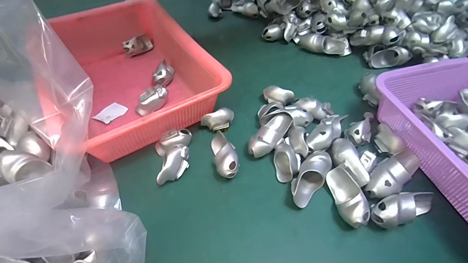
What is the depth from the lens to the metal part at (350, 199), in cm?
33.4
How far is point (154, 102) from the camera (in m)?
0.433
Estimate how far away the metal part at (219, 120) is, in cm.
42.8
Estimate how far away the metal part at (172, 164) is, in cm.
36.5
